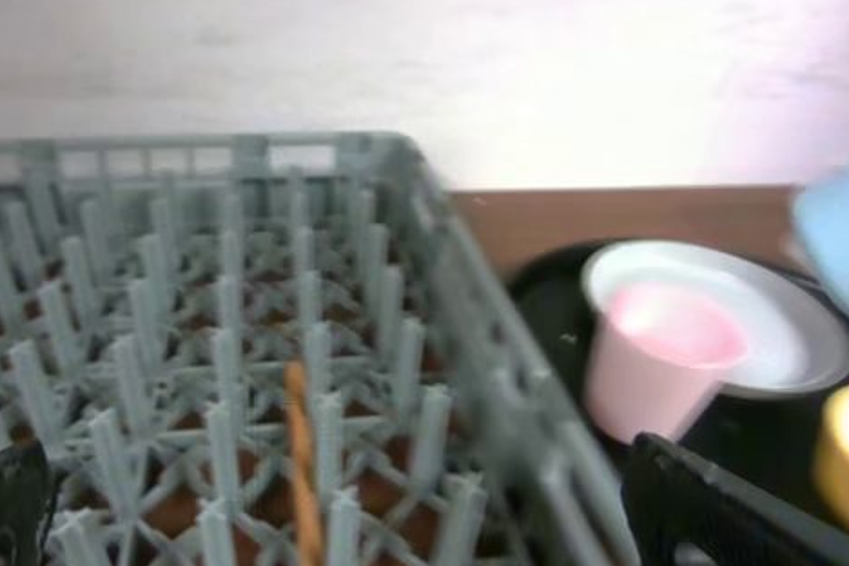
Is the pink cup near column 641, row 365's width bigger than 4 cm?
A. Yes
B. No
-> A
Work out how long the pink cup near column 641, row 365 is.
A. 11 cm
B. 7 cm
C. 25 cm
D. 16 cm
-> A
